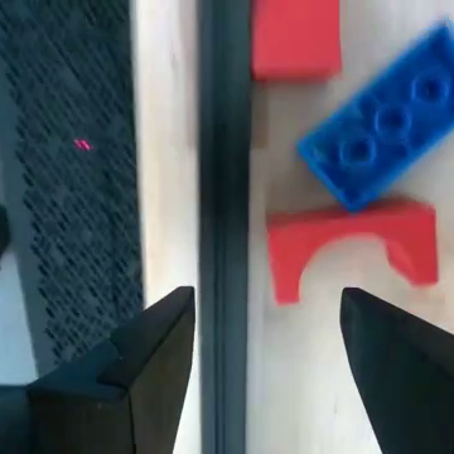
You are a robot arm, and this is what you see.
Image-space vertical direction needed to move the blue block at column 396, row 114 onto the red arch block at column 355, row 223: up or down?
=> down
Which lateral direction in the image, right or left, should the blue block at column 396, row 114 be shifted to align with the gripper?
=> left
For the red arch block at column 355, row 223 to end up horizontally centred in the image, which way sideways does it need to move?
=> left
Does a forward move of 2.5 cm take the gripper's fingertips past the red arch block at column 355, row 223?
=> no
